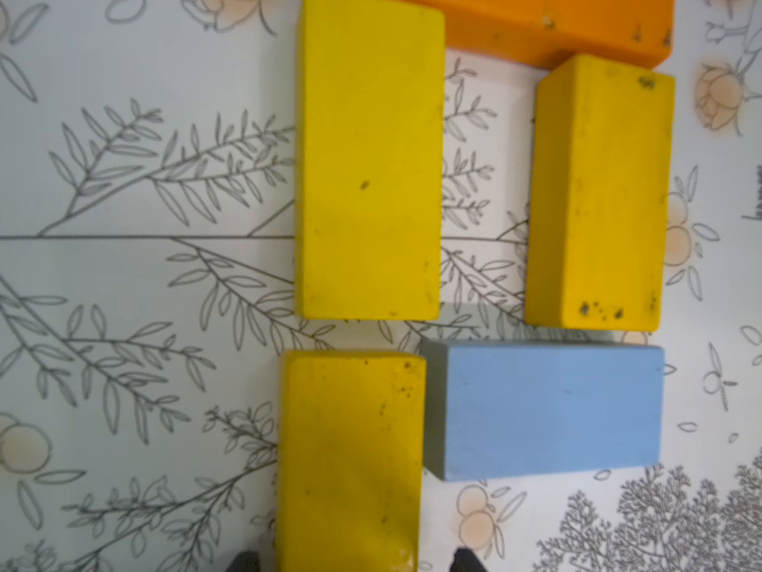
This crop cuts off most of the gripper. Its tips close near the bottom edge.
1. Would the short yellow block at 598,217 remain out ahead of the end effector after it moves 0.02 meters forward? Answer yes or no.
Yes
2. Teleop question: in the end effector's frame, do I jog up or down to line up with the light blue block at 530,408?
Up
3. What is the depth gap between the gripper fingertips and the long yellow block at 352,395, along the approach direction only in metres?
0.008 meters
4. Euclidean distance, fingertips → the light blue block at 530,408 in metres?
0.053 meters
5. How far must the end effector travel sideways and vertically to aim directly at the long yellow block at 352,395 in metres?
0.001 meters to the right; 0.038 meters up
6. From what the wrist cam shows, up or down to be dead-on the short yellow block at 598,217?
Up
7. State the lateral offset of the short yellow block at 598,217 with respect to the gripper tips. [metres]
0.058 meters to the right
